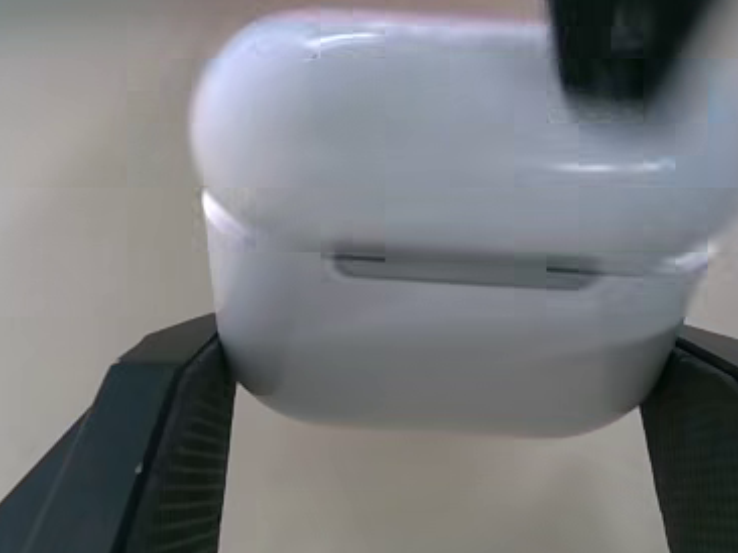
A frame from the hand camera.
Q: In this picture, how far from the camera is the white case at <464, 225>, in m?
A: 0.069
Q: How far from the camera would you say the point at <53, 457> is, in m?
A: 0.065
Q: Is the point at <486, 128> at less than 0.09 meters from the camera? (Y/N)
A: Y
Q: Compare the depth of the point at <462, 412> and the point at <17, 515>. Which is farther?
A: point at <462, 412>
